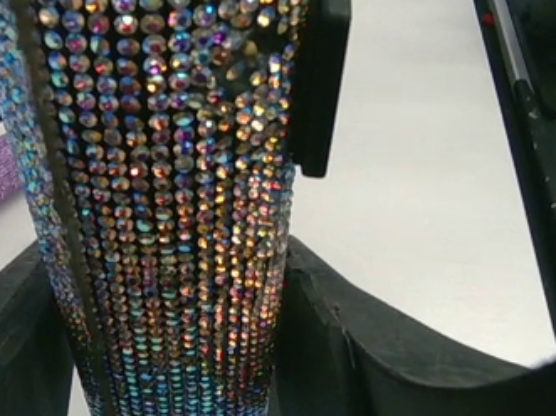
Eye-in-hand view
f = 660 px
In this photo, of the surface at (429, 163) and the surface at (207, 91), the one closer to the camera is the surface at (207, 91).
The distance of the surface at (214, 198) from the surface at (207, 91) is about 17 mm.
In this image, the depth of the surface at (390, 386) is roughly 67 mm.
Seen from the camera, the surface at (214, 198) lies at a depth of 83 mm.
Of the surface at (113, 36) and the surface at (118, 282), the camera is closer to the surface at (113, 36).
